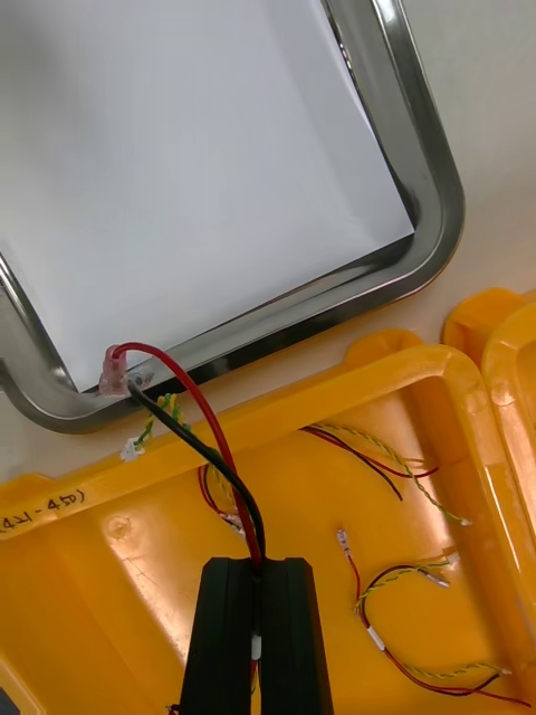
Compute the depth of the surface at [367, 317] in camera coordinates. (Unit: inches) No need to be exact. approx. 10 inches
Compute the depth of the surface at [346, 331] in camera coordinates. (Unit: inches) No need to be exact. approx. 10 inches
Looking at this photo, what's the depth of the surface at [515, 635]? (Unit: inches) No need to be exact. approx. 10 inches
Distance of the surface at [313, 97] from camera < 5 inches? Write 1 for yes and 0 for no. 0
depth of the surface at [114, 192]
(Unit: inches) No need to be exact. approx. 9 inches
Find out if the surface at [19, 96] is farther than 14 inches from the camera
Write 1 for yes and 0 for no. 0
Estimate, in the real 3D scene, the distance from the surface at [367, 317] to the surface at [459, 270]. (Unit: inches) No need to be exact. approx. 2 inches
